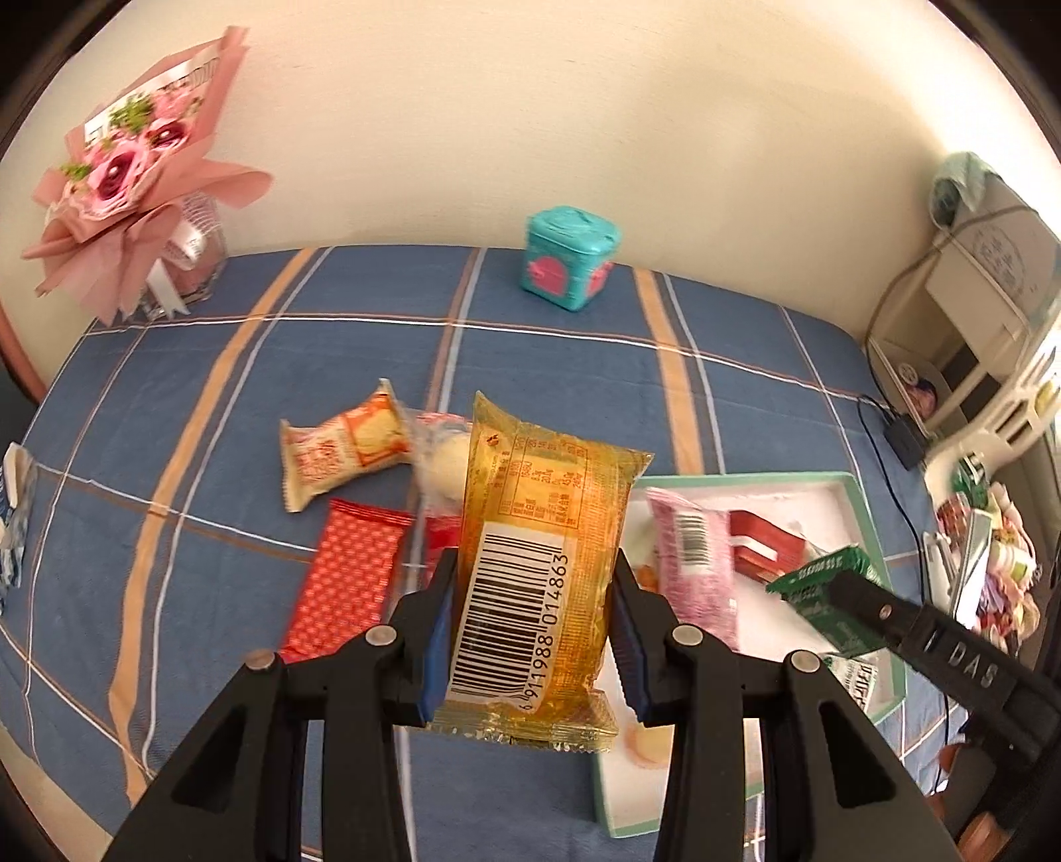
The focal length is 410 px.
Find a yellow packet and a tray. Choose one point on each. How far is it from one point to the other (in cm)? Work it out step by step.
Yellow packet: pixel (547, 498), depth: about 10.7 cm
Tray: pixel (823, 507), depth: about 31.2 cm
Offset in the image plane: about 27.8 cm
Depth offset = 31.2 - 10.7 = 20.5 cm
Total distance = sqrt(offset in the image plane^2 + depth offset^2) = sqrt(27.8^2 + 20.5^2) = 34.5 cm
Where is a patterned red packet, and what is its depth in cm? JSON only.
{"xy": [344, 594], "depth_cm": 22.1}
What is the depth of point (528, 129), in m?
0.358
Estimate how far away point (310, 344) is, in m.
0.333
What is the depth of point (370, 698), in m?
0.058
